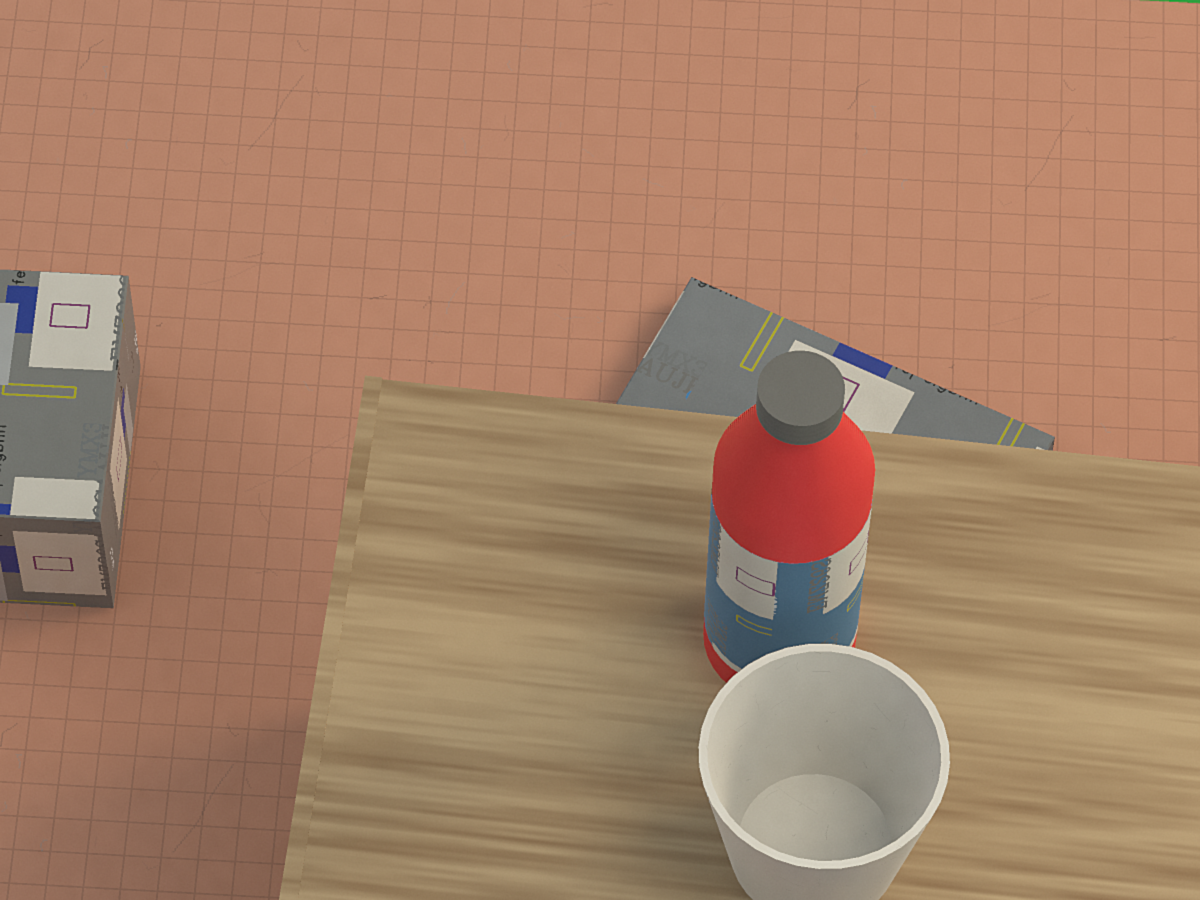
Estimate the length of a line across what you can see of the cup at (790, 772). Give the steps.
Actual size ≈ 8.6 cm
Endpoints: (701, 772), (948, 772)
Size in pixels = 948 - 701 = 247 px
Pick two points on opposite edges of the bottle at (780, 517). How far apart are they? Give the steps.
Actual size ≈ 5.6 cm
Endpoints: (710, 513), (869, 523)
Size in pixels = √((869 - 710)² + (523 - 513)²) = 159 px
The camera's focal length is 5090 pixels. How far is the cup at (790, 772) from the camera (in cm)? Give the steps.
Depth = focal length · actual size / size in pixels = 5090 · 8.6 / 247 = 177.2 cm
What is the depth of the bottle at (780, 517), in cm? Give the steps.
Depth = focal length · actual size / size in pixels = 5090 · 5.6 / 159 = 179.3 cm
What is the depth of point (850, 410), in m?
2.220
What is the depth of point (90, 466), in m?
2.137
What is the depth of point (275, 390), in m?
2.247
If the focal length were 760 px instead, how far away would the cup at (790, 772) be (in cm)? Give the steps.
Depth = focal length · actual size / size in pixels = 760 · 8.6 / 247 = 26.5 cm
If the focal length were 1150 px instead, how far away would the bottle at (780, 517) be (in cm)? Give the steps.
Depth = focal length · actual size / size in pixels = 1150 · 5.6 / 159 = 40.5 cm
